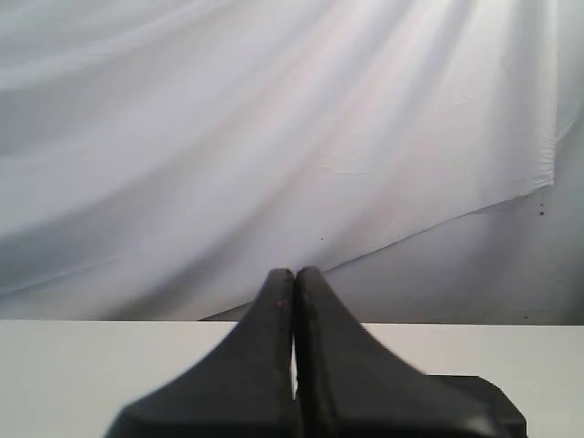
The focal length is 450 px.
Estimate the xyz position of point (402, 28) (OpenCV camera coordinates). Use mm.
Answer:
(219, -331, 881)

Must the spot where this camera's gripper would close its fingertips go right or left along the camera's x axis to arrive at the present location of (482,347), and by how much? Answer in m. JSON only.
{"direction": "right", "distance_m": 0.284}

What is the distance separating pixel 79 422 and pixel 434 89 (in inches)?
32.40

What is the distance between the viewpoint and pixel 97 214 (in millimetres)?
893

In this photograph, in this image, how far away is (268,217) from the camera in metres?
0.94

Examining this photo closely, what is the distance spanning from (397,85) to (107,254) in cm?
67.7

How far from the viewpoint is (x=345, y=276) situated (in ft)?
3.26

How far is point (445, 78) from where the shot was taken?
0.92 meters

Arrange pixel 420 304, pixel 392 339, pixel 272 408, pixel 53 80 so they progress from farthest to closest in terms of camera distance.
pixel 420 304 → pixel 53 80 → pixel 392 339 → pixel 272 408

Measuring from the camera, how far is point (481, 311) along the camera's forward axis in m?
1.05

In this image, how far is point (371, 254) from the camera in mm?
992

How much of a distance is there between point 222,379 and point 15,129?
95.3cm

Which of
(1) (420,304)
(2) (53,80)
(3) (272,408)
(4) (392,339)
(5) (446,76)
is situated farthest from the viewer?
(1) (420,304)

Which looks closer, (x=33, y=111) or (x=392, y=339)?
(x=392, y=339)

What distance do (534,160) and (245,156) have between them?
2.026ft

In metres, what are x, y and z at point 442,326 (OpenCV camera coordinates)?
(0.246, 0.207, 0.734)

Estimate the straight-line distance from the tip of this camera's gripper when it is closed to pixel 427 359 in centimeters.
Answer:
57.6

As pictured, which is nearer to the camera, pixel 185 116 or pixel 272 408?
pixel 272 408

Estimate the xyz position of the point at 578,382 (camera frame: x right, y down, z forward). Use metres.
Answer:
(0.376, 0.241, 0.593)

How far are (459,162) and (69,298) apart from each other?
85.9 centimetres

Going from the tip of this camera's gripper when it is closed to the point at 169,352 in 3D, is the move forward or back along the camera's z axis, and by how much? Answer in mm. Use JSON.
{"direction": "forward", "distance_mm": 488}

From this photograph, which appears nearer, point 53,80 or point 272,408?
point 272,408

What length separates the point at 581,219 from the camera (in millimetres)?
1035

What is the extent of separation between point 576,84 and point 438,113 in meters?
0.29

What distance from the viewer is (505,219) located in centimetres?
101.9

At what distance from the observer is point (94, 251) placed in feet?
2.97

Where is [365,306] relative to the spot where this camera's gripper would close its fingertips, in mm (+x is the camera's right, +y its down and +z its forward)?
(168, 211, 898)
